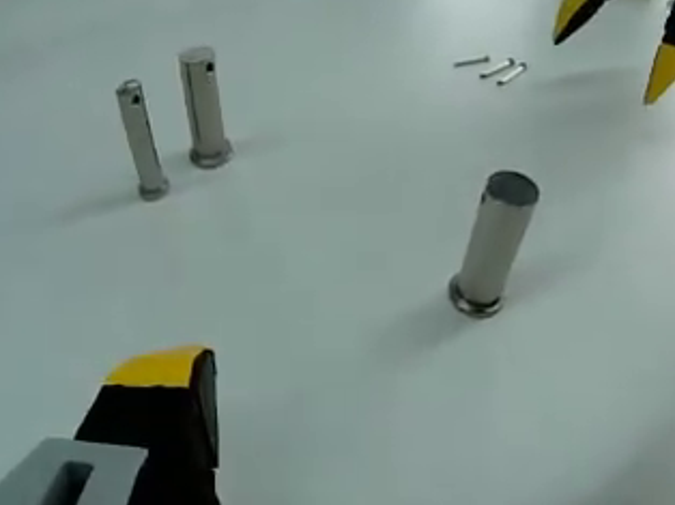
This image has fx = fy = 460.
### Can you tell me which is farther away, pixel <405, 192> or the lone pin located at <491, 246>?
pixel <405, 192>

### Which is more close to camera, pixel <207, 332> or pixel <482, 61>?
pixel <207, 332>

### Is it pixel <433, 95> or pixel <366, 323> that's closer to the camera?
pixel <366, 323>

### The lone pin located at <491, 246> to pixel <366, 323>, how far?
about 6.1 centimetres

